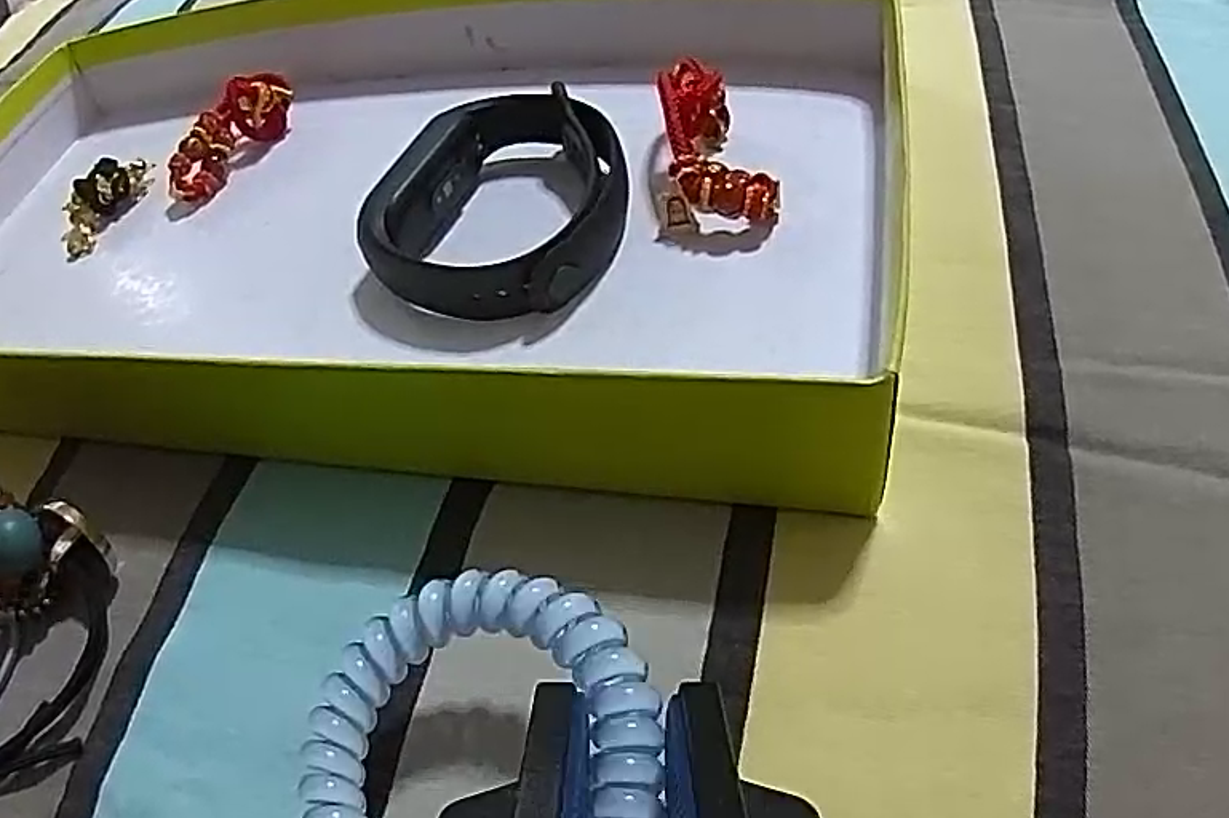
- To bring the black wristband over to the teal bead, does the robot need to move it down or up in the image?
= down
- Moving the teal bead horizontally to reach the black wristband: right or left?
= right
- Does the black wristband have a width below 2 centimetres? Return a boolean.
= false
